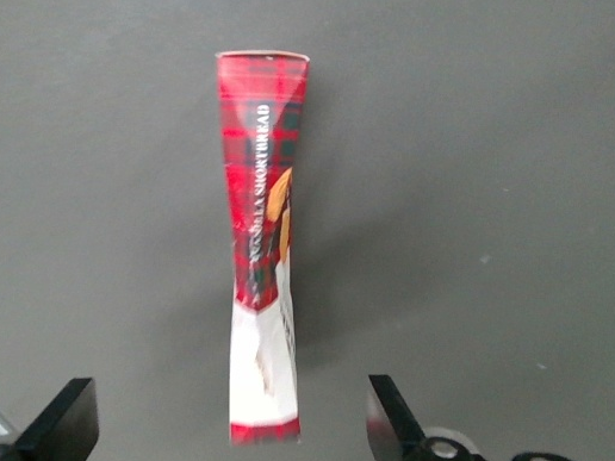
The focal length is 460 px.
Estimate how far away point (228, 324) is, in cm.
35.2
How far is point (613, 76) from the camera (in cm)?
31.2
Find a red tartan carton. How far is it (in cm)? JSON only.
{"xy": [262, 83], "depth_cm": 20.8}
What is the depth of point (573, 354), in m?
0.38
